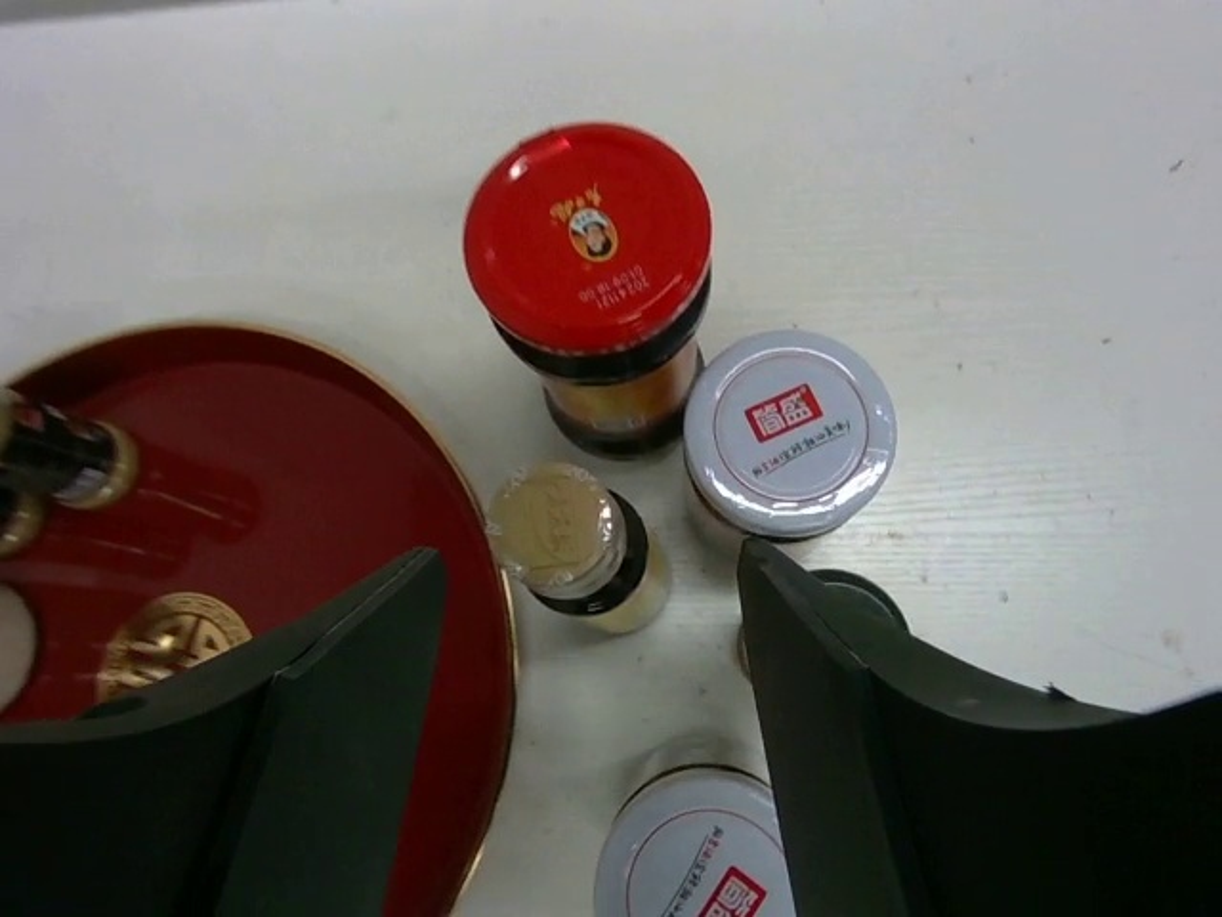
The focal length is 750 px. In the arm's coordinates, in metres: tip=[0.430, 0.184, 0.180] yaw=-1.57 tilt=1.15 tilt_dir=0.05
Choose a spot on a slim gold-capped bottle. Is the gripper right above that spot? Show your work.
Slim gold-capped bottle: at (554, 530)
Going straight down, the gripper lands at: (601, 575)
Offset right in the image ~ -0.009 m
Offset up in the image ~ 0.009 m
Image right, in the arm's axes = (cos(yaw), sin(yaw)) = (cos(-1.57), sin(-1.57)) = (0.001, -1.000)
Image up, in the arm's axes = (-sin(yaw), cos(yaw)) = (1.000, 0.001)
Move = offset right * image right + offset up * image up = -0.009 * (0.001, -1.000) + 0.009 * (1.000, 0.001) = (0.009, 0.009) m
New position = tip + move = (0.430, 0.184) + (0.009, 0.009) = (0.439, 0.193) m
Distance to move = sqrt(0.009**2 + 0.009**2) = 0.013 m
Lined up (within 0.02 m)? 0.013 < 0.02, so yes
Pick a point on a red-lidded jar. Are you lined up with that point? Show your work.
Red-lidded jar: at (587, 241)
Going straight down, the gripper lands at: (601, 575)
Offset right in the image ~ -0.004 m
Offset up in the image ~ 0.087 m
Image right, in the arm's axes = (cos(yaw), sin(yaw)) = (cos(-1.57), sin(-1.57)) = (0.001, -1.000)
Image up, in the arm's axes = (-sin(yaw), cos(yaw)) = (1.000, 0.001)
Move = offset right * image right + offset up * image up = -0.004 * (0.001, -1.000) + 0.087 * (1.000, 0.001) = (0.087, 0.004) m
New position = tip + move = (0.430, 0.184) + (0.087, 0.004) = (0.517, 0.188) m
Distance to move = sqrt(0.087**2 + 0.004**2) = 0.087 m
Lined up (within 0.02 m)? 0.087 >= 0.02, so no
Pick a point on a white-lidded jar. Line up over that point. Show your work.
White-lidded jar: at (787, 430)
Going straight down, the gripper lands at: (601, 575)
Offset right in the image ~ 0.049 m
Offset up in the image ~ 0.047 m
Image right, in the arm's axes = (cos(yaw), sin(yaw)) = (cos(-1.57), sin(-1.57)) = (0.001, -1.000)
Image up, in the arm's axes = (-sin(yaw), cos(yaw)) = (1.000, 0.001)
Move = offset right * image right + offset up * image up = 0.049 * (0.001, -1.000) + 0.047 * (1.000, 0.001) = (0.047, -0.049) m
New position = tip + move = (0.430, 0.184) + (0.047, -0.049) = (0.477, 0.135) m
Distance to move = sqrt(0.047**2 + (-0.049)**2) = 0.068 m
Lined up to begin with (within 0.02 m)? 0.068 >= 0.02, so no
